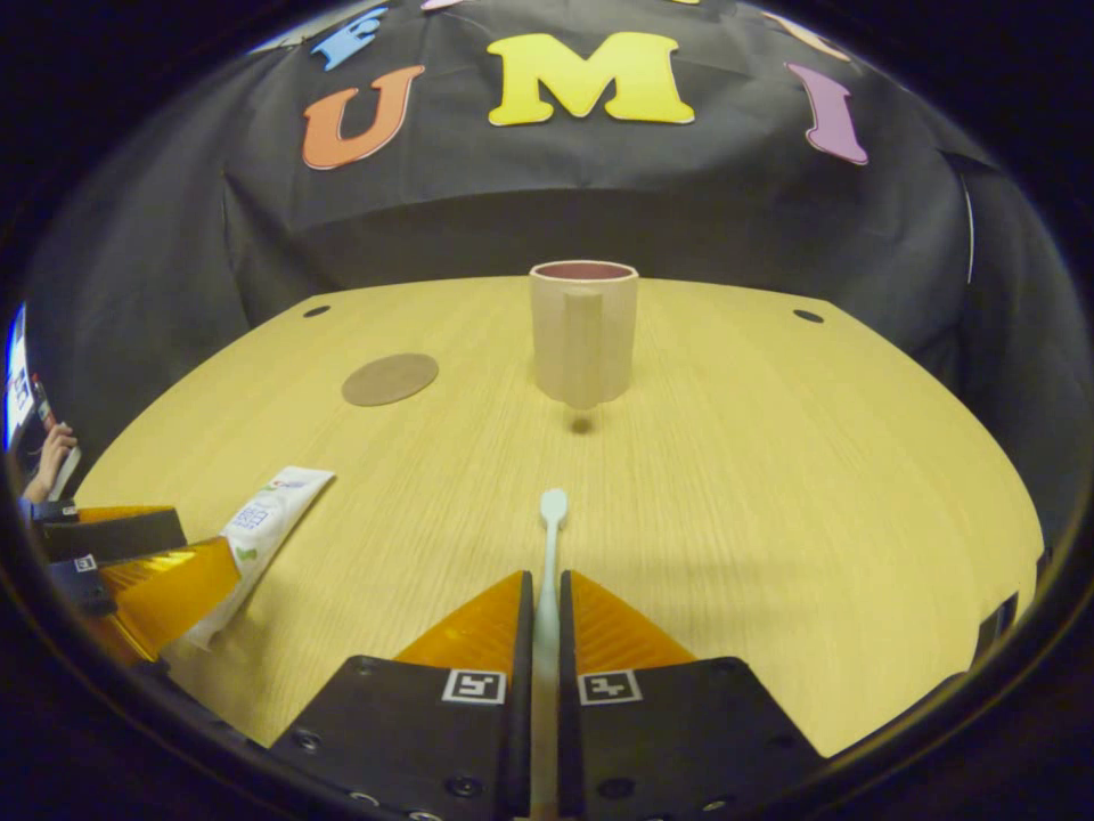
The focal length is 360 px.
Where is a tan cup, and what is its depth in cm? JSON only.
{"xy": [584, 330], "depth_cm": 19.3}
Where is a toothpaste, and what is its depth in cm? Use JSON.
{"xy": [267, 529], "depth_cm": 15.8}
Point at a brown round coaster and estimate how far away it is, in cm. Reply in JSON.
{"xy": [390, 379], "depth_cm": 31.2}
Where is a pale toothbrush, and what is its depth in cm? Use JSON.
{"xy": [552, 519], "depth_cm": 17.9}
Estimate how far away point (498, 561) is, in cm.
16.4
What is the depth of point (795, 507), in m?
0.18
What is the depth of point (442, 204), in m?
0.52
